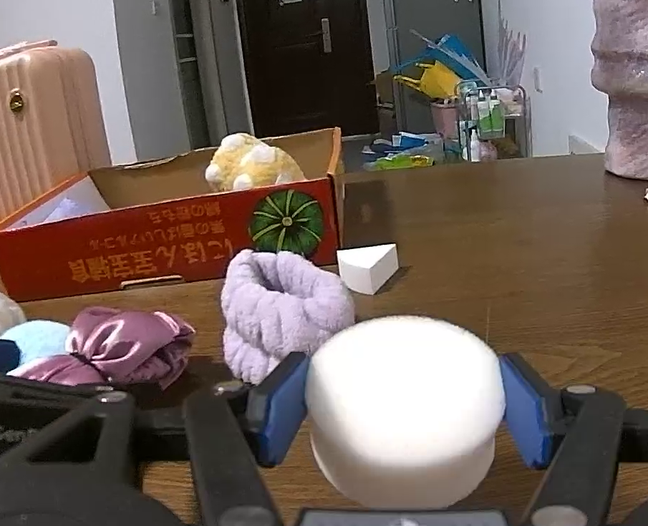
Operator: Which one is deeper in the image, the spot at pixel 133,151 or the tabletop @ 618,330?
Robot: the spot at pixel 133,151
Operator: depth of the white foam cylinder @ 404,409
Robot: 0.119 m
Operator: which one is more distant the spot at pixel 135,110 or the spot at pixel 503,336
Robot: the spot at pixel 135,110
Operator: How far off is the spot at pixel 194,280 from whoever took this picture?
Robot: 0.421 m
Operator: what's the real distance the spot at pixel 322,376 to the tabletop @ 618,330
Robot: 0.209 m
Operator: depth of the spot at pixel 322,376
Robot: 0.130 m
